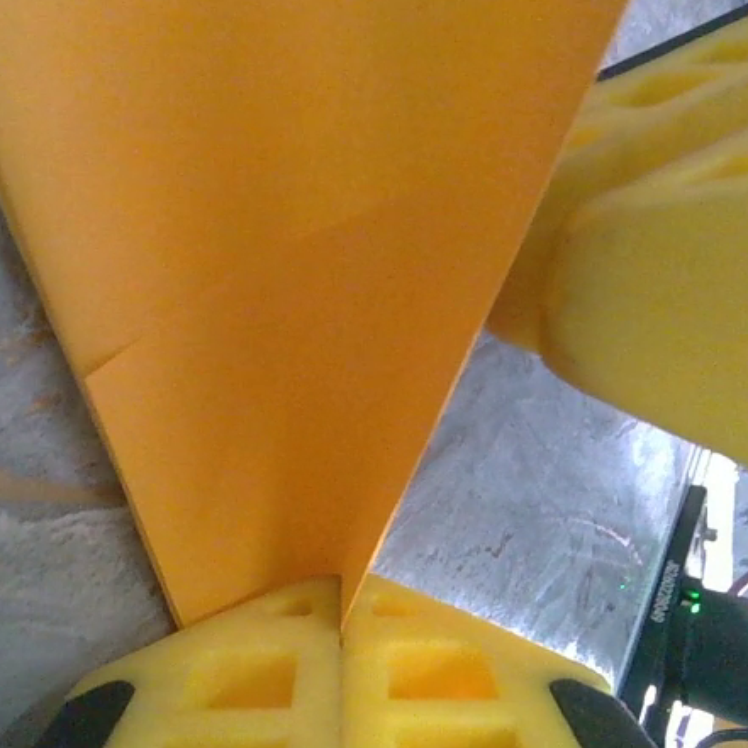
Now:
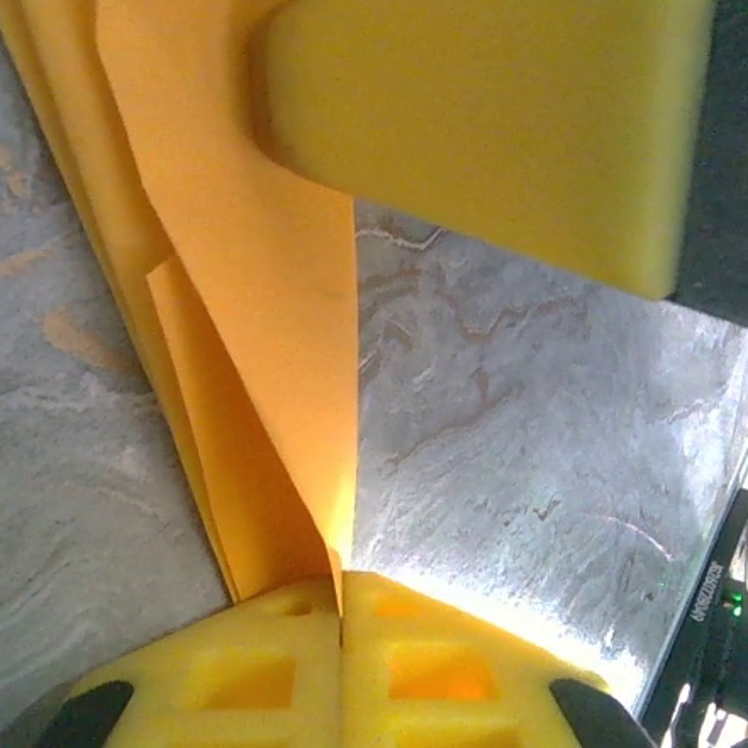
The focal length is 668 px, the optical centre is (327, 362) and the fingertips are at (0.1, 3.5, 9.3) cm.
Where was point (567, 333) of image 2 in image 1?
[508, 371]
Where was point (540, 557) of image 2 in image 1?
[496, 593]
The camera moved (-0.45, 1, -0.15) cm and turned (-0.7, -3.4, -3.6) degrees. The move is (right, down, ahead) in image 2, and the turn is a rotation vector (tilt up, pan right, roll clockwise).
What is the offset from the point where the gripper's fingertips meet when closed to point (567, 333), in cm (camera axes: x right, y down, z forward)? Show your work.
Same point in image 1: (508, 371)
Lens distortion: small
Corrected for the turn = (508, 371) rotated by (0.7, 3.4, 3.6) degrees = (551, 376)
Disparity in y = 376 - 333 = 43 px
Pixels from centre = 376 - 362 = 14 px
Depth = (focal length * move down - pixels from centre * move ahead) / disparity = (668 * 1 - 14 * (-0.15)) / 43 = (668 - (-2.1)) / 43 = 670.1 / 43 = 15.6 cm
Right of the camera = (x - centre x) * depth / focal length = (567 - 327) * 15.6 / 668 = 5.6 cm
Down from the camera = (y - centre y) * depth / focal length = (333 - 362) * 15.6 / 668 = -0.7 cm
From the fingertips = (right, down, depth) - fingertips = (5.6, -0.7, 15.6) - (0.1, 3.5, 9.3) = (5.5, -4.2, 6.3) cm
Between the fingers? no
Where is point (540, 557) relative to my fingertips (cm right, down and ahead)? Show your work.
Same point in image 1: (496, 593)
Lens distortion: small
Corrected for the turn = (496, 593) rotated by (0.7, 3.4, 3.6) degrees = (523, 599)
Disparity in y = 599 - 557 = 42 px
Pixels from centre = 599 - 362 = 237 px
Depth = (focal length * move down - pixels from centre * move ahead) / disparity = (668 * 1 - 237 * (-0.15)) / 42 = (668 - (-35.55)) / 42 = 703.55 / 42 = 16.8 cm
Right of the camera = (x - centre x) * depth / focal length = (540 - 327) * 16.8 / 668 = 5.4 cm
Down from the camera = (y - centre y) * depth / focal length = (557 - 362) * 16.8 / 668 = 4.9 cm
From the fingertips = (right, down, depth) - fingertips = (5.4, 4.9, 16.8) - (0.1, 3.5, 9.3) = (5.3, 1.4, 7.5) cm
Between the fingers? no
